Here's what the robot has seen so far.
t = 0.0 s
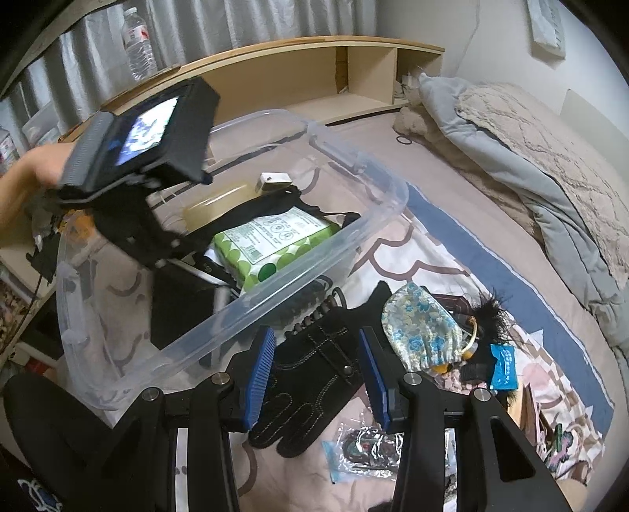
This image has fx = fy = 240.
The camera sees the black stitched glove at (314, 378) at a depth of 24 centimetres.
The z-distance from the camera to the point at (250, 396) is 7 centimetres.
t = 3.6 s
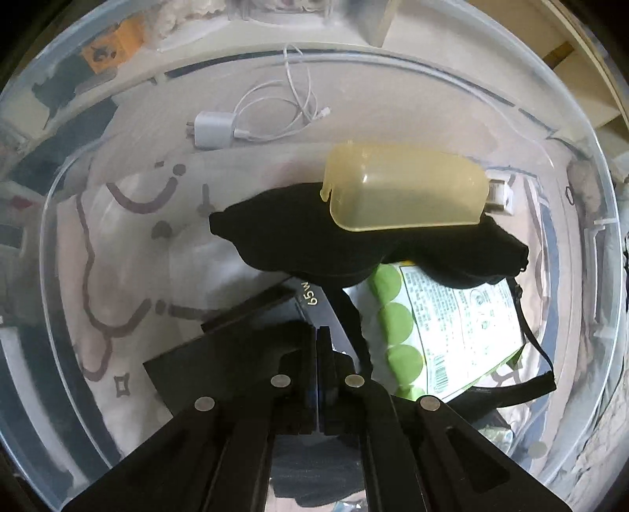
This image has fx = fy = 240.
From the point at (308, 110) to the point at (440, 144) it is 16 centimetres.
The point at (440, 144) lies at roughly 23 centimetres from the camera.
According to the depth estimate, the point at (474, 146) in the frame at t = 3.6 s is 23 centimetres from the camera.
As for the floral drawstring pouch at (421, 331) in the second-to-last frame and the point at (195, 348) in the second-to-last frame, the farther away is the floral drawstring pouch at (421, 331) in the second-to-last frame.
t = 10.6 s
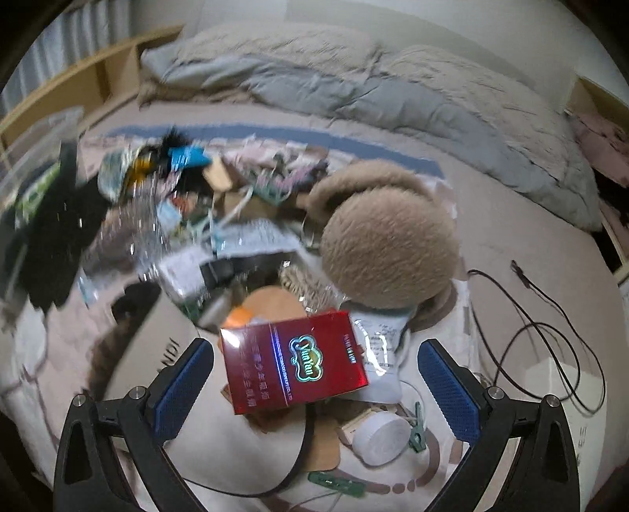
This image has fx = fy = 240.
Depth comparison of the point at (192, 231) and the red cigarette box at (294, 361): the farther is the point at (192, 231).
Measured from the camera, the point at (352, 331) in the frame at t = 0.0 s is 26 centimetres away.
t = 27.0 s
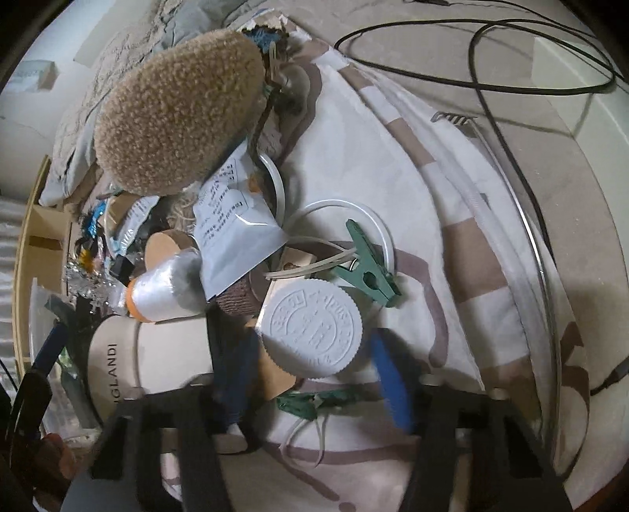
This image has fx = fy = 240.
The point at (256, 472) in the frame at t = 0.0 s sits 20 centimetres from the camera.
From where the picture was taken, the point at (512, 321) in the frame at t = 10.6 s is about 26 centimetres away.
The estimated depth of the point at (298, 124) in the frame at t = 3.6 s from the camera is 23 centimetres.
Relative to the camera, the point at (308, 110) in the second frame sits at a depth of 23 centimetres.
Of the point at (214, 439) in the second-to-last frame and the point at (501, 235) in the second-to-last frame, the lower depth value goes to the point at (214, 439) in the second-to-last frame.
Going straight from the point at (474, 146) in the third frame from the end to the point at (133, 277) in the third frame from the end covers 42 centimetres.
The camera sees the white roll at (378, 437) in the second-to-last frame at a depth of 15 centimetres.
